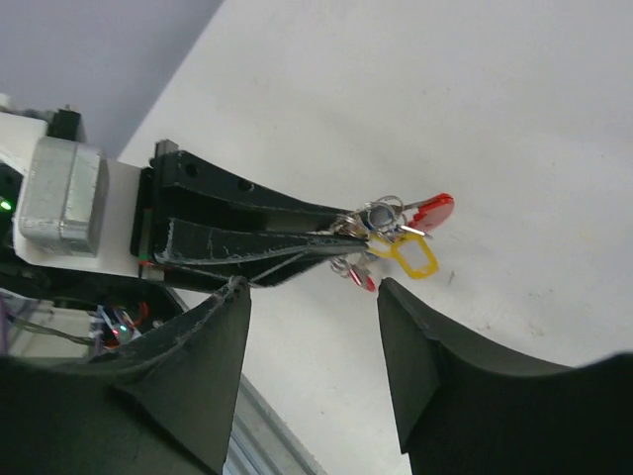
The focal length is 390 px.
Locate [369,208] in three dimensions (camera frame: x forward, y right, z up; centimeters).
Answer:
(22.7, 3.0, 1.9)

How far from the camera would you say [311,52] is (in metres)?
0.557

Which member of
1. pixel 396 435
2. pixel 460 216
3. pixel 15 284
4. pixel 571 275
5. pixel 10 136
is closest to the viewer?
pixel 10 136

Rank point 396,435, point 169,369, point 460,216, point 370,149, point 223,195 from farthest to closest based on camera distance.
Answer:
point 370,149, point 460,216, point 396,435, point 223,195, point 169,369

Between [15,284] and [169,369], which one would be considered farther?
[15,284]

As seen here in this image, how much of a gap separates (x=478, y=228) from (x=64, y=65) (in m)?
0.688

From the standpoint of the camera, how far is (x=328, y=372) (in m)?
0.411

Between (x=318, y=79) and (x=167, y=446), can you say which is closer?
(x=167, y=446)

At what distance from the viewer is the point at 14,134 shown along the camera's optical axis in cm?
15.1

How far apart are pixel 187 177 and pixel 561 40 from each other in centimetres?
41.1

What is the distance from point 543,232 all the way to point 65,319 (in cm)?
82.5

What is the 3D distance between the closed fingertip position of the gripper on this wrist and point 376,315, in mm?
270

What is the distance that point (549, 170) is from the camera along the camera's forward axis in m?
0.365

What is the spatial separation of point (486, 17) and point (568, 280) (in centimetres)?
31.3

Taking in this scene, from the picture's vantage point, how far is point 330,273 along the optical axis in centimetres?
44.2

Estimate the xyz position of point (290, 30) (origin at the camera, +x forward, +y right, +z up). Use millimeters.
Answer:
(591, -43, 325)

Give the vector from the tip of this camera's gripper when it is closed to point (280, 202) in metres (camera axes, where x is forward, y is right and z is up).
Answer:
(0.081, -0.021, 0.040)

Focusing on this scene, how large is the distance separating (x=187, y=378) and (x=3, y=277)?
0.272 meters

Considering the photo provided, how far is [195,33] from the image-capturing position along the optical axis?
2.434ft

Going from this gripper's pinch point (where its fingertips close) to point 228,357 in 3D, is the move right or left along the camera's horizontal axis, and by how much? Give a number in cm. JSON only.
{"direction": "left", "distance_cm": 2.5}

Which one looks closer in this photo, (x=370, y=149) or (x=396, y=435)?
(x=396, y=435)

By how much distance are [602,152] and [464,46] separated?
0.196 meters

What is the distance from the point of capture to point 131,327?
572 mm

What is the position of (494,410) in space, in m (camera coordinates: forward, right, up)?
(0.055, 0.025, -0.024)

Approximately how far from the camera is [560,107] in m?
0.376

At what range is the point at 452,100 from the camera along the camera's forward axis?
432 millimetres

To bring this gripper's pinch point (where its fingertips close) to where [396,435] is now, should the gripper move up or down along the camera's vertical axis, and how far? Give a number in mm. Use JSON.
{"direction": "down", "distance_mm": 168}
